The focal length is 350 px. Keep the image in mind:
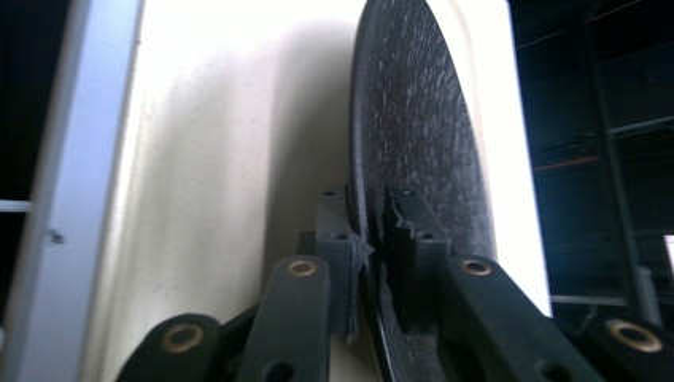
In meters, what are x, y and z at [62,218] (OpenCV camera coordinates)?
(-0.064, 0.007, 0.080)

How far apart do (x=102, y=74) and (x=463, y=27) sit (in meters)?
0.312

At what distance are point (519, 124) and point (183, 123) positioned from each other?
0.443 m

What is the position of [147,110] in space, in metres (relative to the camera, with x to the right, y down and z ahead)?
(-0.053, -0.022, 0.096)

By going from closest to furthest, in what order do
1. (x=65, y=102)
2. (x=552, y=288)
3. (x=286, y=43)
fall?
1. (x=65, y=102)
2. (x=286, y=43)
3. (x=552, y=288)

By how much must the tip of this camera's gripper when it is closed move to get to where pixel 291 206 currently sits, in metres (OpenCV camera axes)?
(-0.025, -0.001, 0.012)

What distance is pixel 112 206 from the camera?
3.44 inches

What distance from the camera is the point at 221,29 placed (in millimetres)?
118

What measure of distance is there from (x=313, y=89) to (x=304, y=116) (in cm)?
1.5

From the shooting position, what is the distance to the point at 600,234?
1.452 meters

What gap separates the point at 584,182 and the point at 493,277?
1832 millimetres

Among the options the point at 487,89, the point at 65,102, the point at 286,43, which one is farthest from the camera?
the point at 487,89

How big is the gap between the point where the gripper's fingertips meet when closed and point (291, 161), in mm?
39

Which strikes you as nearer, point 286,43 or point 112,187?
point 112,187

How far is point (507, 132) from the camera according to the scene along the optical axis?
1.295ft

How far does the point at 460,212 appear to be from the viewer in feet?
0.689

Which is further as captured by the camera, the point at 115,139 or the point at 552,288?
the point at 552,288

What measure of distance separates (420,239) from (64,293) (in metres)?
0.082

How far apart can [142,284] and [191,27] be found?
0.079m

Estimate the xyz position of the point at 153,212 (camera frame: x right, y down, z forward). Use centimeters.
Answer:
(-5.0, 0.6, 9.4)

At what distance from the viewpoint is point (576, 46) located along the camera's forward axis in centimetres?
154.6

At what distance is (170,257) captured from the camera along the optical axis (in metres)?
0.095

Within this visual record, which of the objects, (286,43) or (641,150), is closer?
(286,43)

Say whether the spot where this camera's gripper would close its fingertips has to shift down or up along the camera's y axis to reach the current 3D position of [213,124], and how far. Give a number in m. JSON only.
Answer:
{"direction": "up", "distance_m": 0.028}

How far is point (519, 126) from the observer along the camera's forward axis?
0.440 meters

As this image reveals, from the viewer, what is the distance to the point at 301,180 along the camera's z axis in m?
0.133

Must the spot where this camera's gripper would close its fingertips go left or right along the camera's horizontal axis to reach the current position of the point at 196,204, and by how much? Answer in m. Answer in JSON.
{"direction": "left", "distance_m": 0.051}
